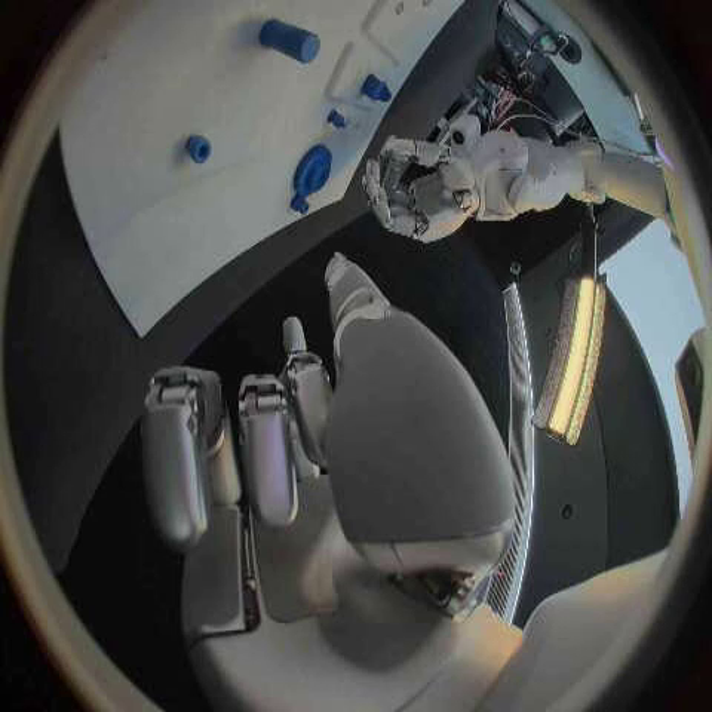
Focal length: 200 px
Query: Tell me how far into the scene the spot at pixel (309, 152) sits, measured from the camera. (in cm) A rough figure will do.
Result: The spot at pixel (309, 152) sits about 19cm away.
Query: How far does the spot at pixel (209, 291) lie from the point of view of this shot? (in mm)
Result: The camera is 225mm from the spot at pixel (209, 291).
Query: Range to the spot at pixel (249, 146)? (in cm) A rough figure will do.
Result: The camera is 12cm from the spot at pixel (249, 146).
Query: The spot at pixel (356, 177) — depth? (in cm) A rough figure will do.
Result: That's 36cm.
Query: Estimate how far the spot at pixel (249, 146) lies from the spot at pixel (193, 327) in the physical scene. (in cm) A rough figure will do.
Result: That's roughly 21cm.
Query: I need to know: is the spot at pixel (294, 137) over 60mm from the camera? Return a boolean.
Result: True
